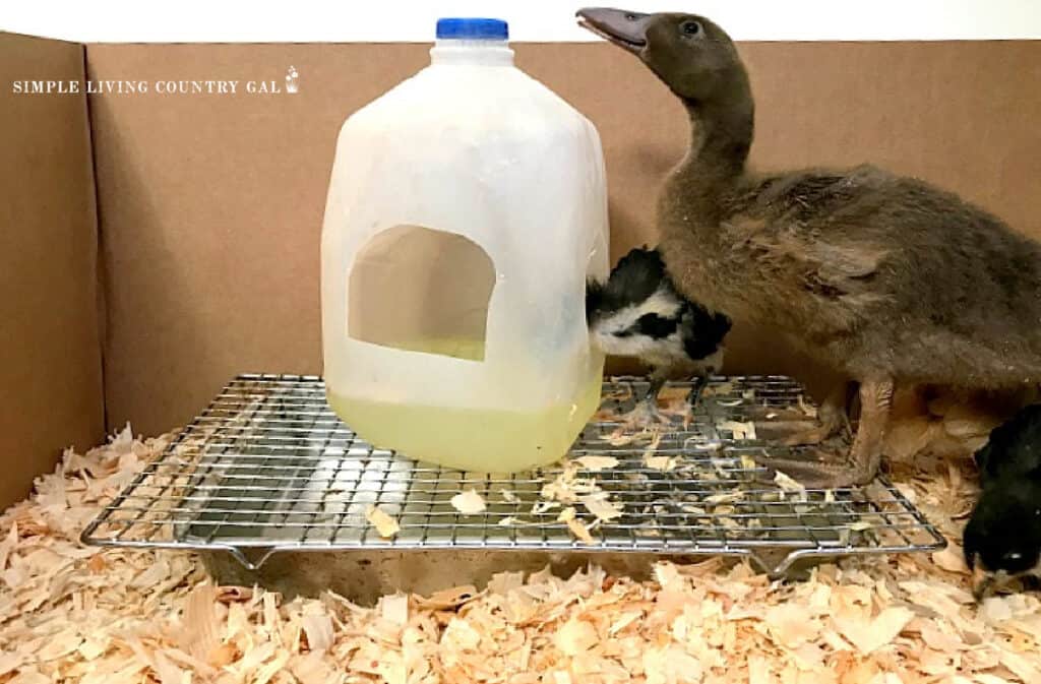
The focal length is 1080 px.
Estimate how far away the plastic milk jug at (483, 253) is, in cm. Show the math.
Endpoints: (464, 32), (464, 470)
True span ≈ 24.5 cm
Span in the image = 470 - 32 = 438 px
Distance from the camera = focal length · true span / span in the image = 1080 · 24.5 / 438 = 60.4 cm
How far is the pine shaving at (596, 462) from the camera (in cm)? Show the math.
Endpoints: (573, 461), (619, 461)
True span ≈ 2.7 cm
Span in the image = 619 - 573 = 46 px
Distance from the camera = focal length · true span / span in the image = 1080 · 2.7 / 46 = 63.4 cm
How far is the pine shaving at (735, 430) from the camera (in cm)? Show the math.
Endpoints: (717, 427), (755, 429)
True span ≈ 2.4 cm
Span in the image = √((755 - 717)² + (429 - 427)²) = 38 px
Distance from the camera = focal length · true span / span in the image = 1080 · 2.4 / 38 = 68.2 cm
